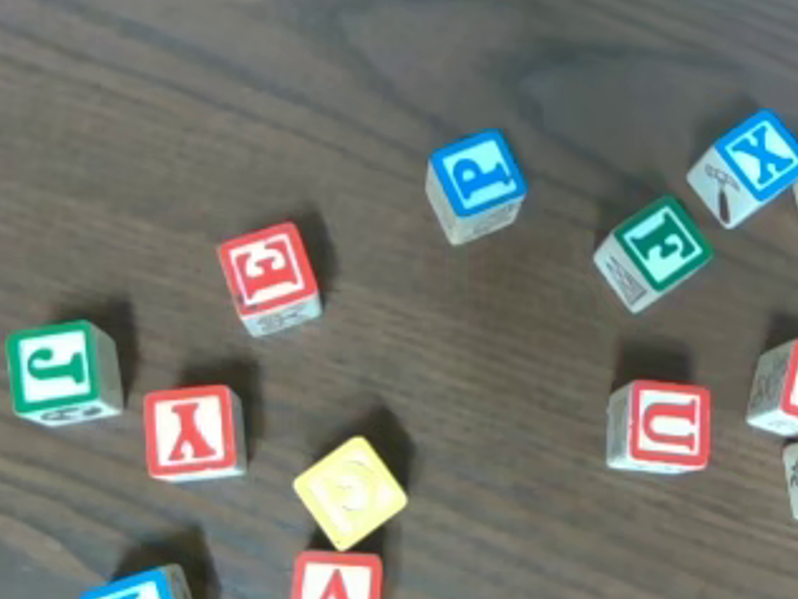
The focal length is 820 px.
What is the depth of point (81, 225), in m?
0.329
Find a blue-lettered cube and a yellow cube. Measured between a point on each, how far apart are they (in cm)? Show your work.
Blue-lettered cube: at (477, 187), depth ≈ 31.0 cm
Yellow cube: at (348, 489), depth ≈ 28.7 cm
Gap in the image plane ≈ 12.0 cm
Depth gap = 31.0 − 28.7 = 2.3 cm
Total distance = √(gap in the image plane² + depth gap²) = √(12.0² + 2.3²) = 12.2 cm
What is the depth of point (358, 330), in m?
0.329
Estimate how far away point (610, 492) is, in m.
0.324
